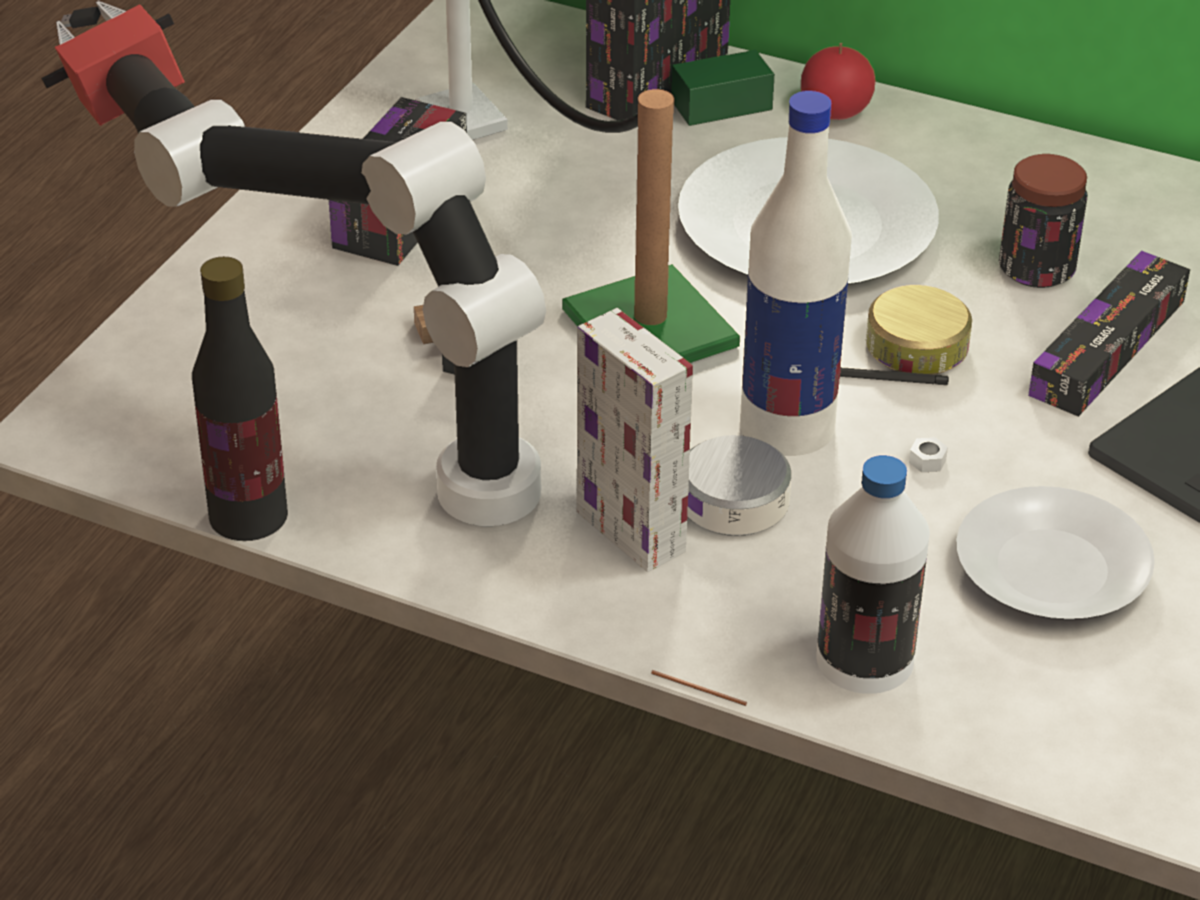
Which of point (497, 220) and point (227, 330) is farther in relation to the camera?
point (497, 220)

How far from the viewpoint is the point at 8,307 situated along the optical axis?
3386 millimetres

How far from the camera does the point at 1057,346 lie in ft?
6.726

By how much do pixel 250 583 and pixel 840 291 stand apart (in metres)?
1.248

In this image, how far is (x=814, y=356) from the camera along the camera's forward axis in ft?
6.358

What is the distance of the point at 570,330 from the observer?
2.121m

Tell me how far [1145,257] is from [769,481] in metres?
0.440

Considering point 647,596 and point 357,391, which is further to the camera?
point 357,391

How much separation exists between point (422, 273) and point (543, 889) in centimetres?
75.9

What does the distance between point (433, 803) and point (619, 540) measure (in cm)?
88.9

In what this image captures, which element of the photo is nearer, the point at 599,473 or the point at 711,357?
the point at 599,473

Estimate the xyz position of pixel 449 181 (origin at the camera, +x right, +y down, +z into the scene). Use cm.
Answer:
(-10.7, -19.0, 180.5)

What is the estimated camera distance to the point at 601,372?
1829 millimetres

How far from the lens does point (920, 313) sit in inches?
82.04

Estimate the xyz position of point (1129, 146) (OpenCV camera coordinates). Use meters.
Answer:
(0.486, -0.278, 2.339)

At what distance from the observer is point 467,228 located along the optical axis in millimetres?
1817

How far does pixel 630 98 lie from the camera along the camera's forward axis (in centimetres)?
234.0
